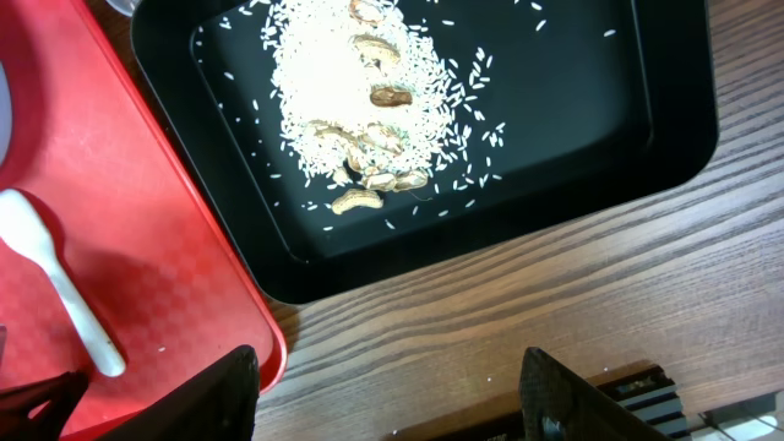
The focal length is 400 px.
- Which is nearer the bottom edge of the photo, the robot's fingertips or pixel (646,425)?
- pixel (646,425)
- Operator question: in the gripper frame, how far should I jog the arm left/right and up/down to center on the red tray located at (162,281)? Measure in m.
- left: 0.167 m, then down: 0.091 m
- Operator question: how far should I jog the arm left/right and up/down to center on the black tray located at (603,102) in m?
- right: 0.126 m, then up: 0.037 m
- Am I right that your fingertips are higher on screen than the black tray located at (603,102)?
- no
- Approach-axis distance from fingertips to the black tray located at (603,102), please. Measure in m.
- 0.171 m
